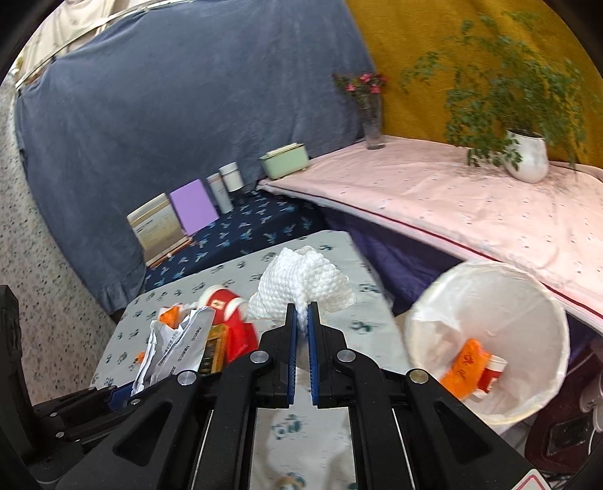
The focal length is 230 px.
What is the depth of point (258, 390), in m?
0.067
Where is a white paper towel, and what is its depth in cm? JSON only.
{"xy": [302, 281], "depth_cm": 12.9}
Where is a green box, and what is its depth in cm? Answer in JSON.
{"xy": [285, 160], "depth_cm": 92.2}
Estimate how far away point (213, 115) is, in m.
0.840
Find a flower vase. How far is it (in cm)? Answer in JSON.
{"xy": [371, 117], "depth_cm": 96.2}
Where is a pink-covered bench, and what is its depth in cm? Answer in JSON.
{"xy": [452, 211], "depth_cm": 39.4}
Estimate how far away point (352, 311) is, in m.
0.333
